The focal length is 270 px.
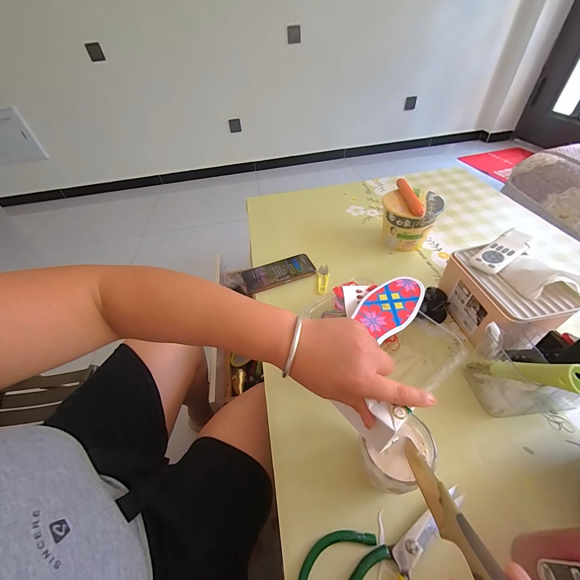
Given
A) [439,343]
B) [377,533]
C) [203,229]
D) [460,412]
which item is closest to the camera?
[377,533]

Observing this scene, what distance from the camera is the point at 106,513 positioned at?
269 millimetres

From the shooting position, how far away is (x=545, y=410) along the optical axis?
0.385 m

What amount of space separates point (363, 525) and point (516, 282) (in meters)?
0.410

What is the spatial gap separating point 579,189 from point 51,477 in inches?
61.40

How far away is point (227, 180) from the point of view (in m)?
2.280

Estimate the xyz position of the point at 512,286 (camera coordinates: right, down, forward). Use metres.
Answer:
(0.352, -0.005, 0.426)

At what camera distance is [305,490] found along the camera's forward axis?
0.349 meters

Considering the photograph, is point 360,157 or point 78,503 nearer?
point 78,503

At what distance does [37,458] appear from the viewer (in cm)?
25.4

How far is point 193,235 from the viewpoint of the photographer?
172.3 centimetres

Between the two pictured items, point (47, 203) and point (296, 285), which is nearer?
point (296, 285)

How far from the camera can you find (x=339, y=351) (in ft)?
0.816

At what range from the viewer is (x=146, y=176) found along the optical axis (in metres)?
2.126

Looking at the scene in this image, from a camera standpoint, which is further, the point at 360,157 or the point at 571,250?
the point at 360,157

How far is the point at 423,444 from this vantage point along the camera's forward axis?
302 mm

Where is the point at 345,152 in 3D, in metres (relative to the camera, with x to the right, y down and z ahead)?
(0.499, -1.225, 2.402)

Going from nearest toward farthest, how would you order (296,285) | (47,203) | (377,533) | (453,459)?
1. (377,533)
2. (453,459)
3. (296,285)
4. (47,203)

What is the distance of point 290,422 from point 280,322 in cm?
20.4

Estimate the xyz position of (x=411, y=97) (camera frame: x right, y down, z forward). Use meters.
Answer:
(1.033, -1.636, 2.281)

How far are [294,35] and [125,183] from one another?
1.654 metres

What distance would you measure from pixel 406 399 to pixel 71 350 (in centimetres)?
32.5

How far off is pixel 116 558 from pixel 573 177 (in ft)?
5.158
